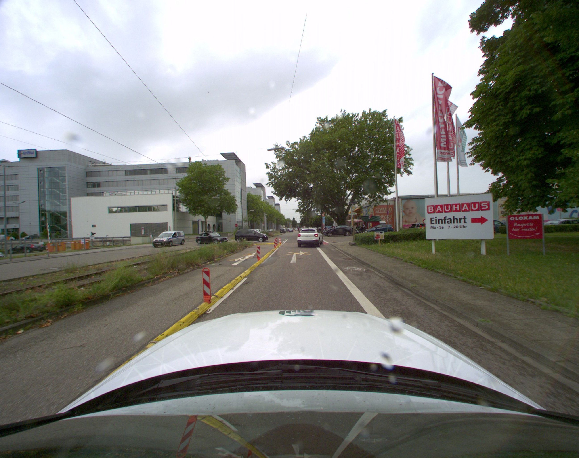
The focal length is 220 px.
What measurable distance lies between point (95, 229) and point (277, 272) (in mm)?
61037

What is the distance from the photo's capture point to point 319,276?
701 cm

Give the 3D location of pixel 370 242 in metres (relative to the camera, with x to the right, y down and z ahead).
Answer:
(5.54, 1.01, 15.58)

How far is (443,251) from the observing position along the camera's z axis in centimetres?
1143

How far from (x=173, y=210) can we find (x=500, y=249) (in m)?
54.1

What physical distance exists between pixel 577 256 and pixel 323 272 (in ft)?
31.2

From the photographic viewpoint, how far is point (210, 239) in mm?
25141

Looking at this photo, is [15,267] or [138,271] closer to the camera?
[138,271]

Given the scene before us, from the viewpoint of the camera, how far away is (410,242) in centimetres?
1574

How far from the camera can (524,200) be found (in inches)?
472

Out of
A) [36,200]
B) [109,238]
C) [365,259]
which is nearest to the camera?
[365,259]

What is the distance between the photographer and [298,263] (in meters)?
9.71

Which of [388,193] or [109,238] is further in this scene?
[109,238]

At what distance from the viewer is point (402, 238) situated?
54.5 feet

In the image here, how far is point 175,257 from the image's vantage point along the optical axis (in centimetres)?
874

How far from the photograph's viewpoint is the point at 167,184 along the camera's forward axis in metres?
74.2

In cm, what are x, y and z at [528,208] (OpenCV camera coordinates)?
(1258, -98, 1159)

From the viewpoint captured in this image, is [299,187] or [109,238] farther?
[109,238]

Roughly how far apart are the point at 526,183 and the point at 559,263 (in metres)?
5.09

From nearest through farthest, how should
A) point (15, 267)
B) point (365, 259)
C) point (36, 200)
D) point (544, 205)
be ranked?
point (365, 259) < point (544, 205) < point (15, 267) < point (36, 200)

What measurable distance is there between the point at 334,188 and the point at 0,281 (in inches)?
1105

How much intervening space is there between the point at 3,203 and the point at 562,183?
130398 millimetres

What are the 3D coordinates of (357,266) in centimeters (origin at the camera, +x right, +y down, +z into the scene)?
(266, 156, 897)
